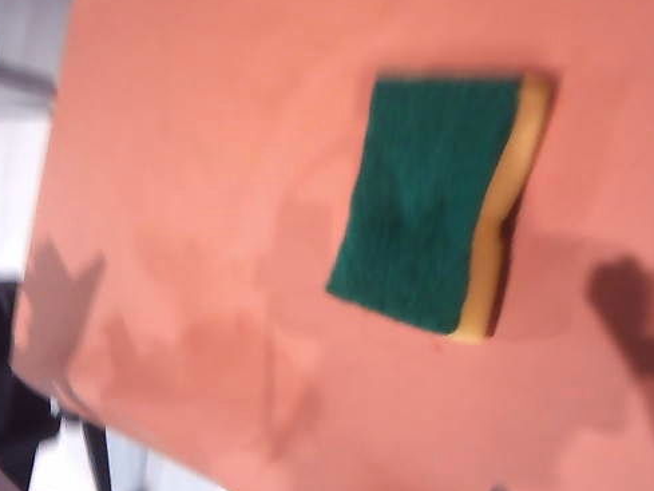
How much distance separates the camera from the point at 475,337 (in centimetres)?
24.3

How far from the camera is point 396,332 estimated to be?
0.911 feet

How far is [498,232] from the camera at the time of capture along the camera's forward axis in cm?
24.7

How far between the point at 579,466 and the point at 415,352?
0.080m

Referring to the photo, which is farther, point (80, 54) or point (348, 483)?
point (80, 54)

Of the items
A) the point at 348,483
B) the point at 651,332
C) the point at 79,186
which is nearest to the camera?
the point at 651,332

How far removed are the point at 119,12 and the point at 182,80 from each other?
0.405 feet

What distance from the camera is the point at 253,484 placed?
331mm

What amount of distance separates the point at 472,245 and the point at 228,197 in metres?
0.178

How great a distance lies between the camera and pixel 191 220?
39.6 cm

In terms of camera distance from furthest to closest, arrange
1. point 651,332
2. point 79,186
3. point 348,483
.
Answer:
point 79,186 > point 348,483 > point 651,332

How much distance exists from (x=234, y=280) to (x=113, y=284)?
14.1 centimetres

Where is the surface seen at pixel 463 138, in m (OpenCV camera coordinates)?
(0.056, -0.044, 0.250)

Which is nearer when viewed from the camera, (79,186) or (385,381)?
(385,381)

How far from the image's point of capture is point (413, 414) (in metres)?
0.266

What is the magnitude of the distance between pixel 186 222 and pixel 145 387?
0.380 ft

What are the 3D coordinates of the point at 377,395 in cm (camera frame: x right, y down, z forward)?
(2.4, 7.0, 28.0)

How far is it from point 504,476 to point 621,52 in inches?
6.55

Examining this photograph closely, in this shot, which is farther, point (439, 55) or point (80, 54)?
point (80, 54)

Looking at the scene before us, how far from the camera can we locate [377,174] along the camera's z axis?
27.8 centimetres

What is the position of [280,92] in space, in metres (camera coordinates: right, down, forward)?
(-0.027, -0.088, 0.353)

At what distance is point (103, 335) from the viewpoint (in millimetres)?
458

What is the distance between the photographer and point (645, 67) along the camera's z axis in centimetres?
22.1
